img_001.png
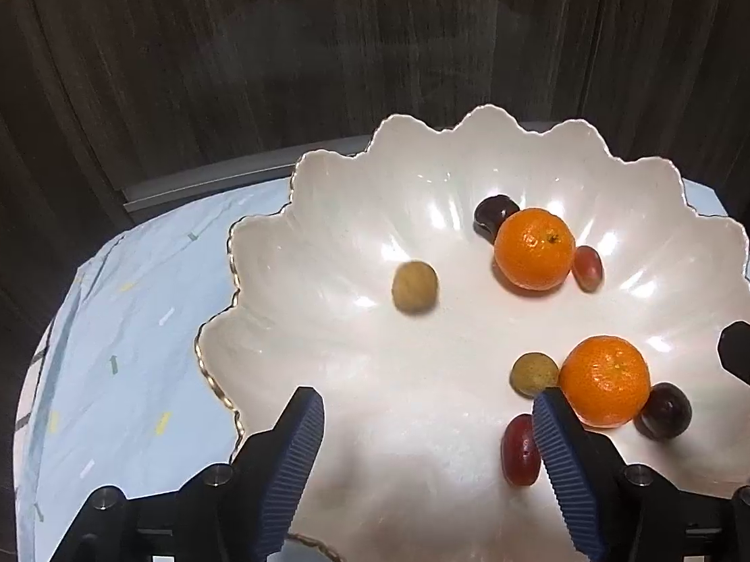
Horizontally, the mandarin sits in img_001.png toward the right.
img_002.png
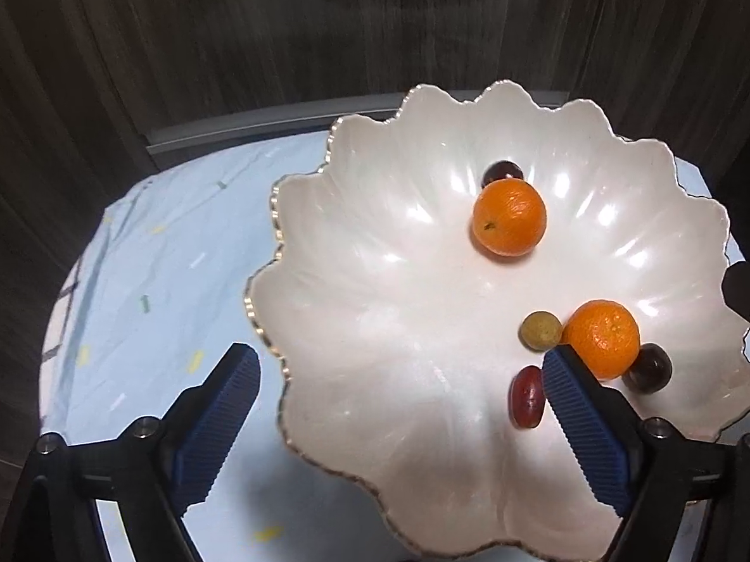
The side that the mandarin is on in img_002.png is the right.
